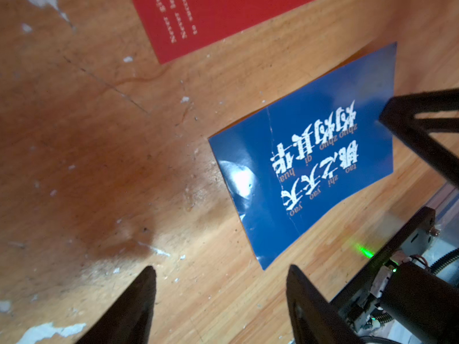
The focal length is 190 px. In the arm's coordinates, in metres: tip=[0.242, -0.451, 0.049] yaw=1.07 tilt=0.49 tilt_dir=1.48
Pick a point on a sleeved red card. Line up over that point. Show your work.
Sleeved red card: at (184, 25)
Where the gripper would land: (199, 243)
Gap right in the picture ≈ -0.004 m
Gap up in the picture ≈ 0.108 m
Picture right, in the arm's axes = (cos(yaw), sin(yaw)) = (cos(1.07), sin(1.07)) = (0.480, 0.877)
Picture up, in the arm's axes = (-sin(yaw), cos(yaw)) = (-0.877, 0.480)
Move = gap right × picture right + gap up × picture up = -0.004 × (0.480, 0.877) + 0.108 × (-0.877, 0.480) = (-0.097, 0.048) m
Goal = tip + move = (0.242, -0.451) + (-0.097, 0.048) = (0.145, -0.403) m
Length of the move = √((-0.097)² + 0.048²) = 0.108 m
Lined up before moving (within 0.02 m)? 0.108 ≥ 0.02, so no
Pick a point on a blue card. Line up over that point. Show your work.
Blue card: at (308, 151)
Where the gripper would land: (199, 243)
Gap right in the picture ≈ 0.082 m
Gap up in the picture ≈ 0.048 m
Picture right, in the arm's axes = (cos(yaw), sin(yaw)) = (cos(1.07), sin(1.07)) = (0.480, 0.877)
Picture up, in the arm's axes = (-sin(yaw), cos(yaw)) = (-0.877, 0.480)
Move = gap right × picture right + gap up × picture up = 0.082 × (0.480, 0.877) + 0.048 × (-0.877, 0.480) = (-0.003, 0.095) m
Goal = tip + move = (0.242, -0.451) + (-0.003, 0.095) = (0.239, -0.356) m
Length of the move = √((-0.003)² + 0.095²) = 0.095 m
Lined up before moving (within 0.02 m)? 0.095 ≥ 0.02, so no
